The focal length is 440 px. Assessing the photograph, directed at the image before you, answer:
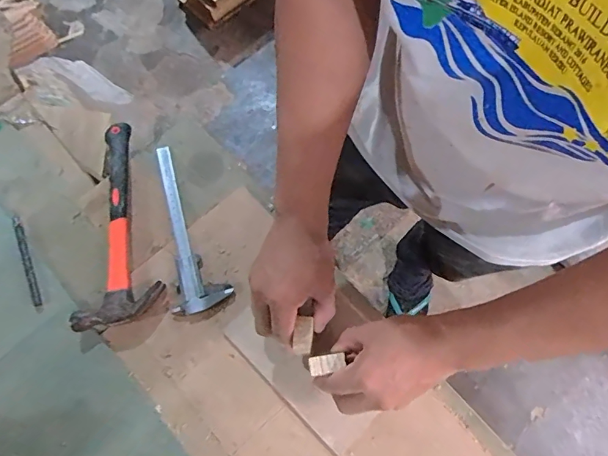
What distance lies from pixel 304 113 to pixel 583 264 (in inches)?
10.79

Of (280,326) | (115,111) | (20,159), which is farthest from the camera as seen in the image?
(115,111)

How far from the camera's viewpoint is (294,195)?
1.387 ft

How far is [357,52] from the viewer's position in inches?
15.06

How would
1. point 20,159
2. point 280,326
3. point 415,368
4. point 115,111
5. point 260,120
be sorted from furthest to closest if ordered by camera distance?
point 260,120 → point 115,111 → point 20,159 → point 280,326 → point 415,368

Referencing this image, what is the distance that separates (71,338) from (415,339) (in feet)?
1.31

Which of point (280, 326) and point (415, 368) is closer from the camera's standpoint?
point (415, 368)

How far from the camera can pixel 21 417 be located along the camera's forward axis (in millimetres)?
517

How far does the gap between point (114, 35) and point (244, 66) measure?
0.50 m

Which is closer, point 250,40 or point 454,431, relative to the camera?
point 454,431

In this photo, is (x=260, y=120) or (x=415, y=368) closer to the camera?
(x=415, y=368)

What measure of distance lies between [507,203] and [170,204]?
40.6cm

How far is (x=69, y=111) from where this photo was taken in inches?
45.79

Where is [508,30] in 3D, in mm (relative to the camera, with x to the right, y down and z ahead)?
(118, -113, 243)

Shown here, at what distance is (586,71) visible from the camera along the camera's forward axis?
0.692 feet

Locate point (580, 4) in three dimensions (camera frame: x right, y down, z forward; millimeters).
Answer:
(131, -106, 197)

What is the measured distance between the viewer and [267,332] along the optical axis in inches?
18.16

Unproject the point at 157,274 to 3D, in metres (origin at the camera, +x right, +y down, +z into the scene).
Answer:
(-0.177, 0.057, 0.553)

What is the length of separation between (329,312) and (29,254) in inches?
15.28

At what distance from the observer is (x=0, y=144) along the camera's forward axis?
644 millimetres

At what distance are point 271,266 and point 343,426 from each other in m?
0.19

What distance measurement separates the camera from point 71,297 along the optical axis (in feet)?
1.83

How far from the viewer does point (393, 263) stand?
4.309 feet
